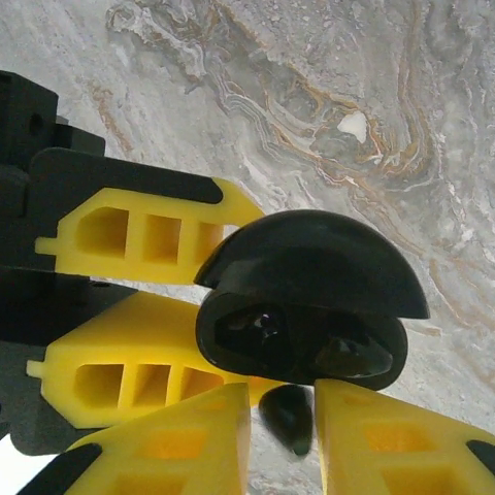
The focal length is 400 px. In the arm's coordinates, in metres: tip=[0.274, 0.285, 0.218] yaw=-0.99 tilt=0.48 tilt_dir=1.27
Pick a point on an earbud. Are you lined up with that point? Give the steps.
Earbud: at (288, 419)
Where the gripper would land: (285, 398)
Error right in the picture ≈ 0.001 m
Error up in the picture ≈ -0.004 m
Picture right, in the arm's axes = (cos(yaw), sin(yaw)) = (cos(-0.99), sin(-0.99)) = (0.549, -0.836)
Picture up, in the arm's axes = (-sin(yaw), cos(yaw)) = (0.836, 0.549)
Move = error right × picture right + error up × picture up = 0.001 × (0.549, -0.836) + (-0.004) × (0.836, 0.549) = (-0.003, -0.003) m
Target = tip + move = (0.274, 0.285) + (-0.003, -0.003) = (0.271, 0.282) m
Distance to move = √((-0.003)² + (-0.003)²) = 0.004 m
Lined up (within 0.02 m)? 0.004 < 0.02, so yes
